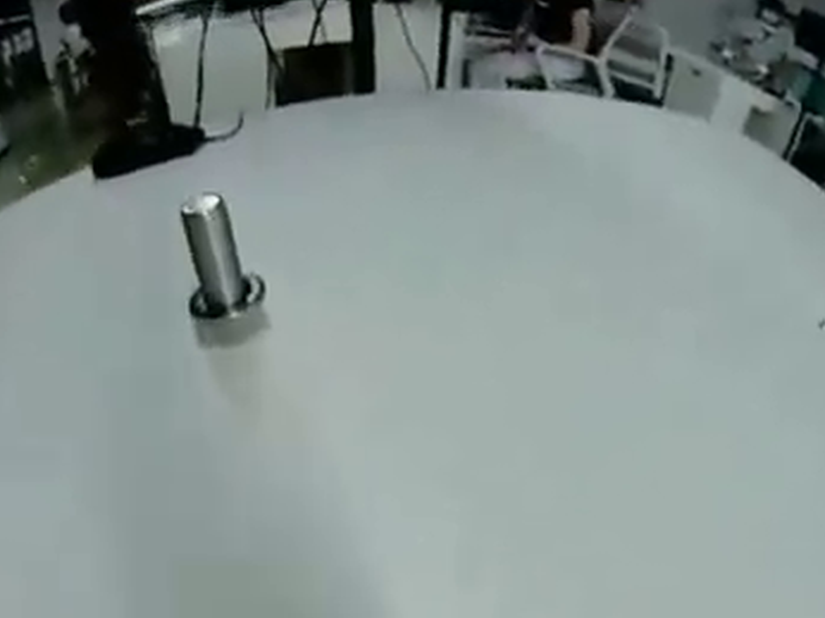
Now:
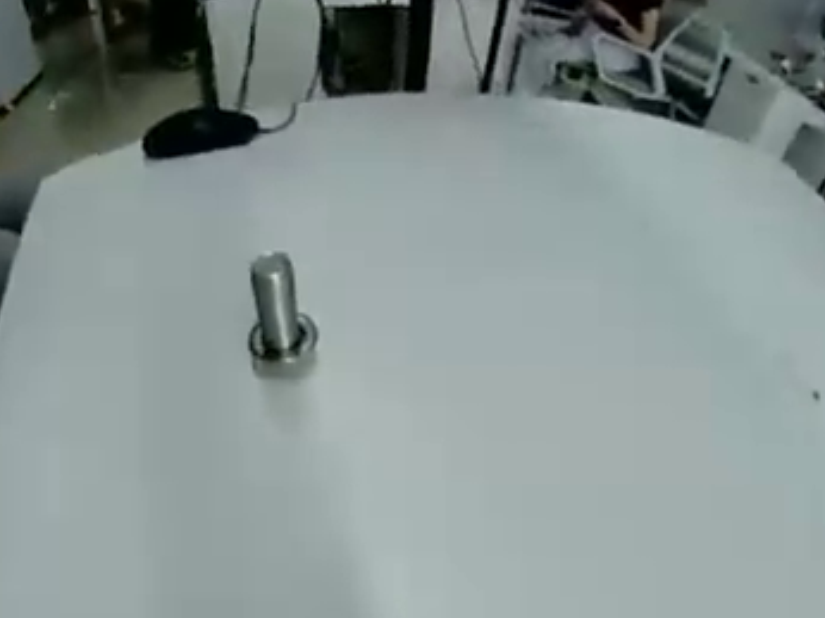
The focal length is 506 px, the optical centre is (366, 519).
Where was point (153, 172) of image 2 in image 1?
[102, 189]
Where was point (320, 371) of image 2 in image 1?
[272, 331]
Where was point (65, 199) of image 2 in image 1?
[18, 225]
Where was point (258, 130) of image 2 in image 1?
[205, 139]
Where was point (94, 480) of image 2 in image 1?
[24, 476]
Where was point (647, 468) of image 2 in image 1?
[666, 400]
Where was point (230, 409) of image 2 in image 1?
[172, 382]
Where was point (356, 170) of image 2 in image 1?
[307, 160]
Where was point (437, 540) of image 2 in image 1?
[428, 496]
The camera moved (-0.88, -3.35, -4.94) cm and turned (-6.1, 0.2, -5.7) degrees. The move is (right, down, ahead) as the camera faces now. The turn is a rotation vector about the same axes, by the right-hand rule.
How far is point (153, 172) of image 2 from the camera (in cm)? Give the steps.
Match in image 1: (102, 189)
Lens distortion: too large to triangulate
Depth by eye ≈ 34.2 cm
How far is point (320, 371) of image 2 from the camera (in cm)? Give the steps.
Match in image 1: (272, 331)
Lens distortion: too large to triangulate
Depth by eye ≈ 25.5 cm
